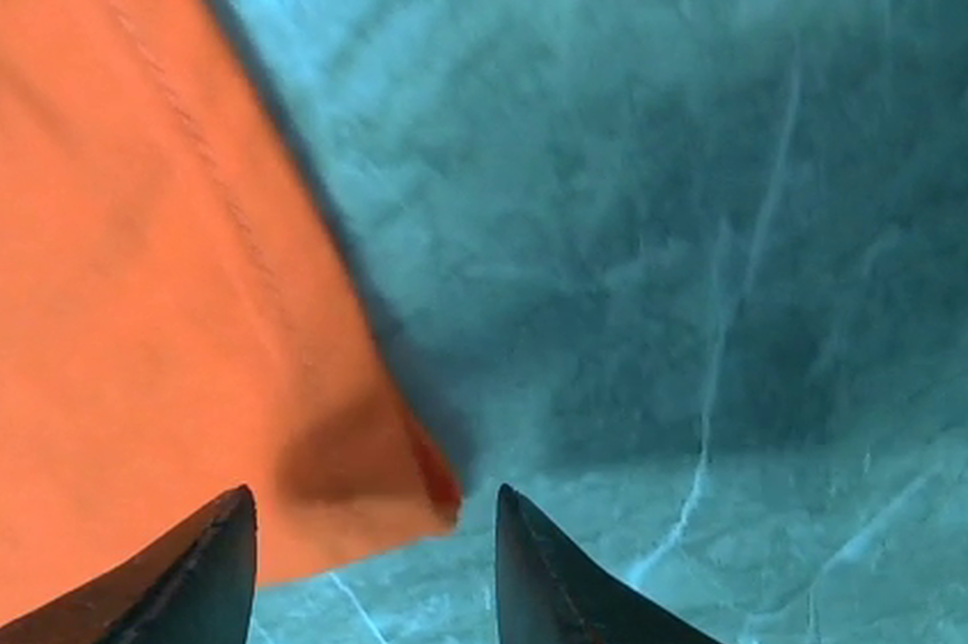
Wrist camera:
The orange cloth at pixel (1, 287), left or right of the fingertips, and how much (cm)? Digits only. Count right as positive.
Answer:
-6.4
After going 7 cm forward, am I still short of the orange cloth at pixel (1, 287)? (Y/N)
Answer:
N.
